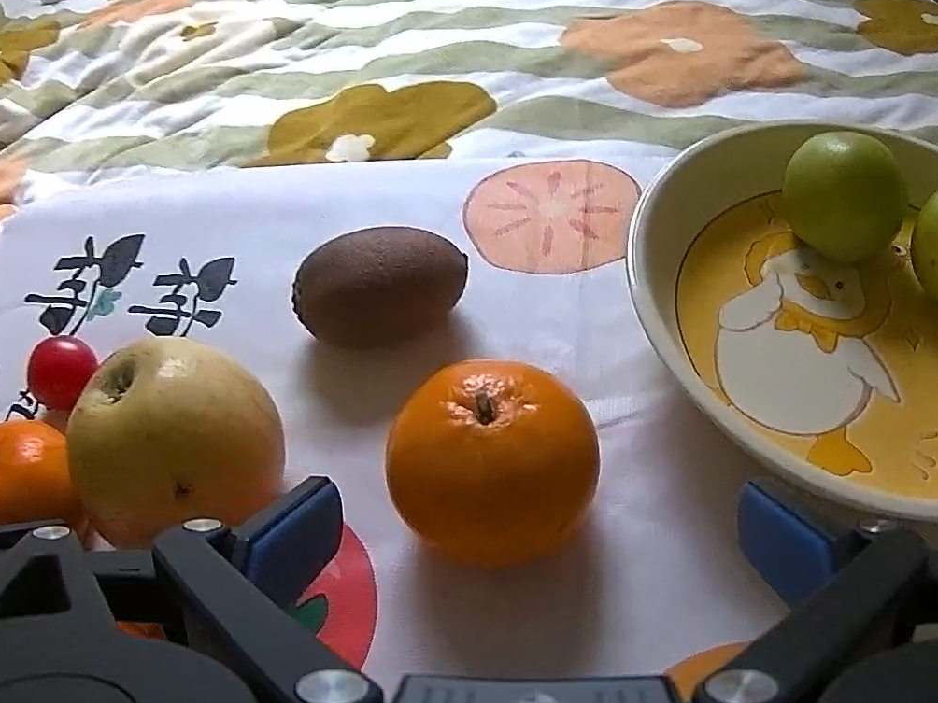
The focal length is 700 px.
the orange near column 490, row 454–the bowl near column 890, row 402 distance (mm)	148
required jaw opening for the orange near column 490, row 454 (mm)	60
the apple near column 175, row 432 depth estimate (mm)	176
